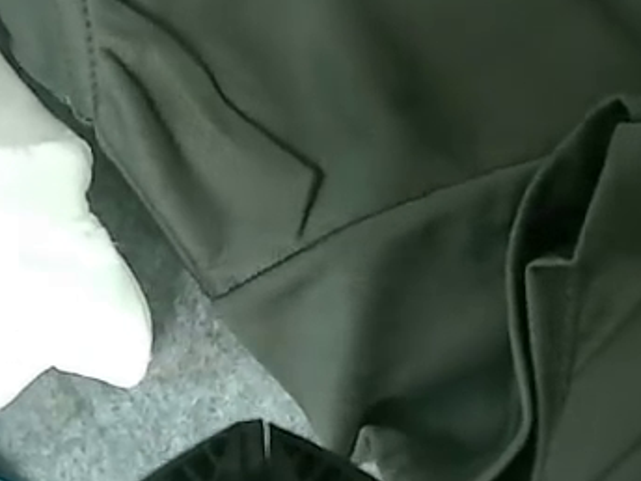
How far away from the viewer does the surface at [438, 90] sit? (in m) About 0.194m from the camera.
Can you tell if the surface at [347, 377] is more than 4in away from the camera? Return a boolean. True
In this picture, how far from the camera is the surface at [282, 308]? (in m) Approximately 0.200m.
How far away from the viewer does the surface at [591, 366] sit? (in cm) Approximately 19.4cm.
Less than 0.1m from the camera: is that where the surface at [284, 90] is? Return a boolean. False
